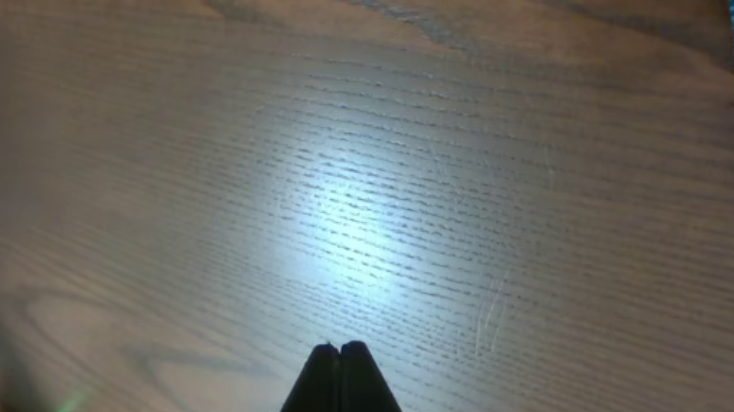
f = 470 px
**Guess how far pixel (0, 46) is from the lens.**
229 millimetres

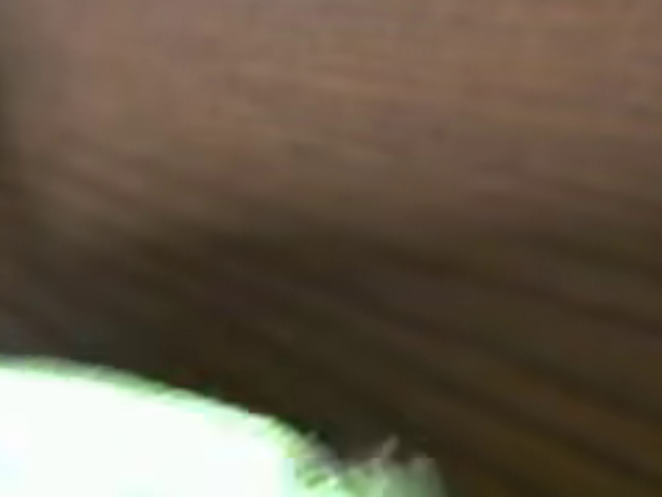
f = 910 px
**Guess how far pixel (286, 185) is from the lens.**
249 millimetres

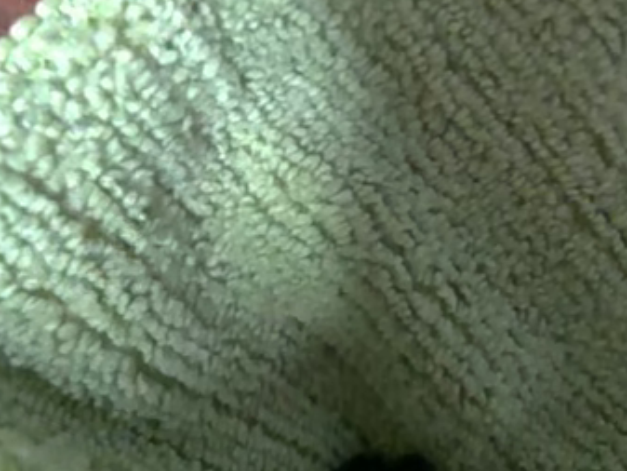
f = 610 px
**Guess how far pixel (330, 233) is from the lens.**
87 millimetres

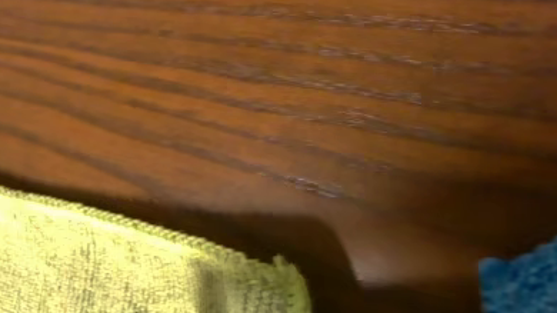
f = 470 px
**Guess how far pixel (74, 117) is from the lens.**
129 millimetres

